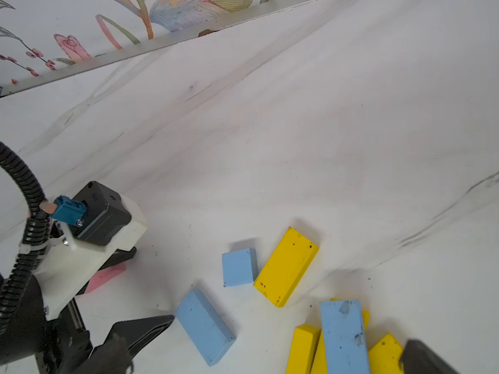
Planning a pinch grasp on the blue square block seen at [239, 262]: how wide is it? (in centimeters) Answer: It measures about 3.4 cm.
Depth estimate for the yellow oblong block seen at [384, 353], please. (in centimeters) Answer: It's about 20.3 cm away.
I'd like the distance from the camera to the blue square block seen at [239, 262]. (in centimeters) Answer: It's about 26.5 cm away.
